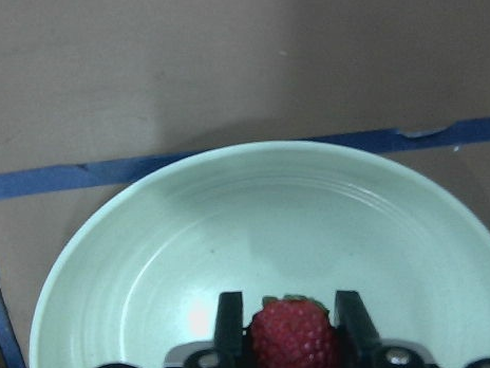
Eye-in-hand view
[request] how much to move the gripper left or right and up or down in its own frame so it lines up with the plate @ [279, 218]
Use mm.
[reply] left 3 / up 23
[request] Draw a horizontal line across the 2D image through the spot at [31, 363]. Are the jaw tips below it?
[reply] no
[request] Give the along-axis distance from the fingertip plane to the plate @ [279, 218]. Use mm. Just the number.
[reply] 43
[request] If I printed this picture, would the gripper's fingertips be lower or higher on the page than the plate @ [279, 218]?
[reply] lower
